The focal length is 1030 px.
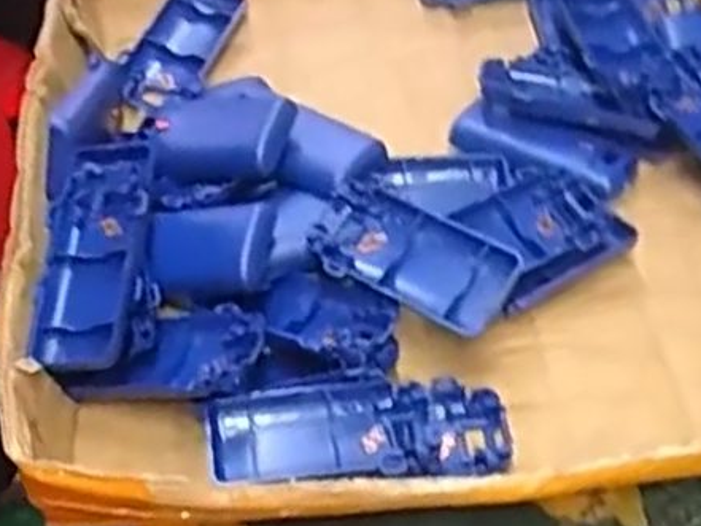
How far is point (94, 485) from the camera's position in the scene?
39.6cm

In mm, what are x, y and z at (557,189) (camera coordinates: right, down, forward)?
(102, -36, 513)

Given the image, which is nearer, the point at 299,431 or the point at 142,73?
the point at 299,431

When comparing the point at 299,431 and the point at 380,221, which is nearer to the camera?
the point at 299,431

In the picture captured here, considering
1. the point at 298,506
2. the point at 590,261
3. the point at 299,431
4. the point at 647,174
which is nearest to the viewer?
the point at 298,506

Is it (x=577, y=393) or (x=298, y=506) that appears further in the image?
(x=577, y=393)

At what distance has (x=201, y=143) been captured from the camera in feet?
1.691

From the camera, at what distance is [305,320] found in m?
0.470

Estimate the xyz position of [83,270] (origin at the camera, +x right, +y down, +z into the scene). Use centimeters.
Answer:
(-12.0, 0.4, 46.1)

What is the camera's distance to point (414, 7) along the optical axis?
0.618 meters

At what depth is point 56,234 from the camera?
465mm

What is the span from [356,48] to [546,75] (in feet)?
0.390

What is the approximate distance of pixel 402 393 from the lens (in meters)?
0.442

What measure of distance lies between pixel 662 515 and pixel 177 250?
0.243 m

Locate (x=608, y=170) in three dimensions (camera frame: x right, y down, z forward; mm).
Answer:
(127, -46, 516)

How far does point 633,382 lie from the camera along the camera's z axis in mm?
466

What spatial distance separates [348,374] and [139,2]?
30.1cm

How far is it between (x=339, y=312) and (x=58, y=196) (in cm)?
14.0

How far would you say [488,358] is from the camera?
477 millimetres

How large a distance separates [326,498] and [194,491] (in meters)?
0.051

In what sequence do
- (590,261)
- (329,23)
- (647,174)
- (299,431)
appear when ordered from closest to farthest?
(299,431) < (590,261) < (647,174) < (329,23)

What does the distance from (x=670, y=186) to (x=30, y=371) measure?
1.078 ft

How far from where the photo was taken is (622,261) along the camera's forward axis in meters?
0.508
